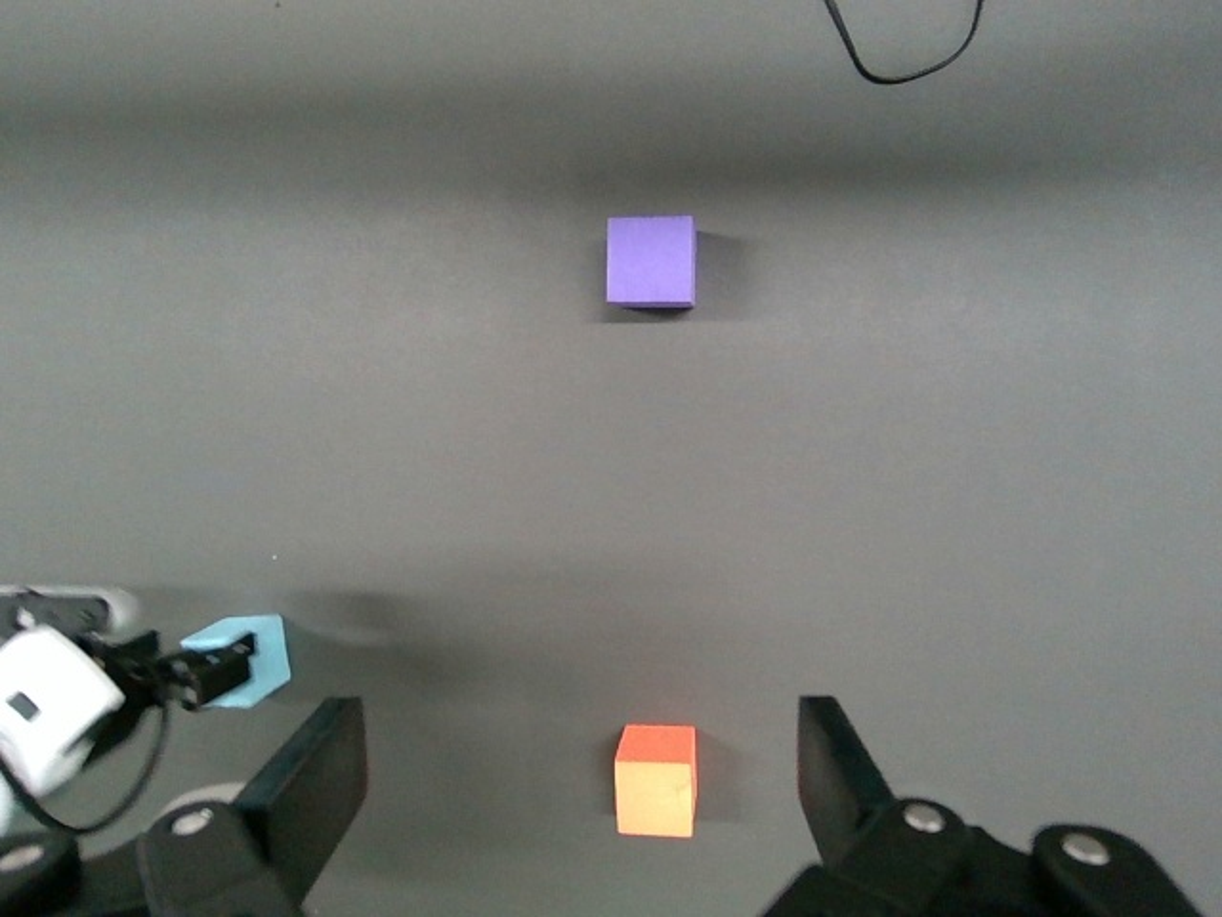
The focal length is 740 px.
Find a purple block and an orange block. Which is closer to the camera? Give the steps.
Purple block: pixel (652, 249), depth ≈ 51.9 cm
Orange block: pixel (655, 755), depth ≈ 58.9 cm
Comparison: 51.9 < 58.9
Answer: purple block
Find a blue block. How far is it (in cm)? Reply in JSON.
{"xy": [270, 663], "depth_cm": 65.5}
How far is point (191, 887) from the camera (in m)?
0.094
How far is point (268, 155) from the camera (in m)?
0.618
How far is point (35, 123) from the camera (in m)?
0.648
